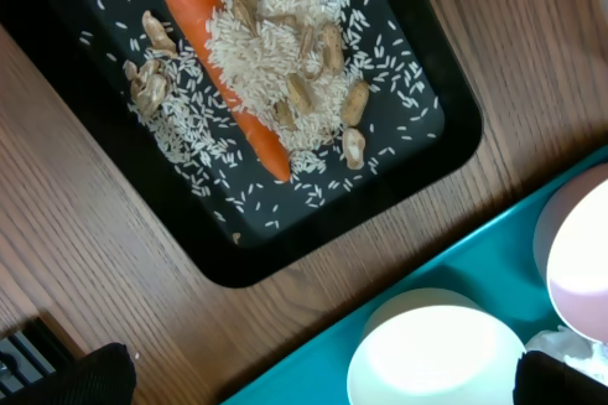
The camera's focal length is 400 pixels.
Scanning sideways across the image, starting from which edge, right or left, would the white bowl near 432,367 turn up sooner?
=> Right
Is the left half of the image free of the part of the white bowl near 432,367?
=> Yes
